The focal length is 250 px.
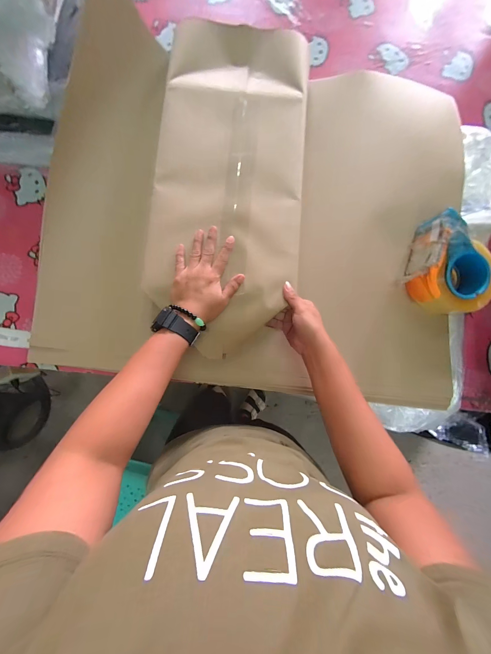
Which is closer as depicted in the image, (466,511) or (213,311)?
(213,311)

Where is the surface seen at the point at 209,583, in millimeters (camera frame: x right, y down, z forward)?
(-22, 157, 150)

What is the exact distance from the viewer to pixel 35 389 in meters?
1.20

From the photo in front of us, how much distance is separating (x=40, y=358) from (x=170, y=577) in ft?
1.51

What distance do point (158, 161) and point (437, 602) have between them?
603 mm

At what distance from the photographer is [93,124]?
16.26 inches

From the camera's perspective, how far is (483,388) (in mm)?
458

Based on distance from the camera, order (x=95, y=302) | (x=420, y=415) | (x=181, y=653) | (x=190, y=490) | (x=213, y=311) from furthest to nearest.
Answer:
(x=95, y=302) → (x=420, y=415) → (x=213, y=311) → (x=190, y=490) → (x=181, y=653)

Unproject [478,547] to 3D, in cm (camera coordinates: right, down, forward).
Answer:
(117.1, 110.9, 123.9)

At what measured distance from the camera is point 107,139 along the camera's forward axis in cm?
43.1

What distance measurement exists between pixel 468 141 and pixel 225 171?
0.47 metres

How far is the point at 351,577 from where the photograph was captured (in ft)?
0.54

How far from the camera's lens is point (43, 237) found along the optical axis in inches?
16.89

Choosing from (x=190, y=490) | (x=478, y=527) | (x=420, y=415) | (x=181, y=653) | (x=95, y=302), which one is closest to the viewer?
(x=181, y=653)

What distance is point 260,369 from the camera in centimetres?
46.0

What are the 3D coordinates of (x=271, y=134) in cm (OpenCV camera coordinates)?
(4.6, -33.8, 43.3)

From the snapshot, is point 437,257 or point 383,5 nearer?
point 437,257

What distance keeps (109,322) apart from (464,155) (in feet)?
2.59

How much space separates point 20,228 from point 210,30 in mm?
523

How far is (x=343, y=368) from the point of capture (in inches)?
13.68

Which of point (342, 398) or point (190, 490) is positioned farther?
point (342, 398)

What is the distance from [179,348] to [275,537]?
0.774 feet

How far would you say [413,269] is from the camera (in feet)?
1.45
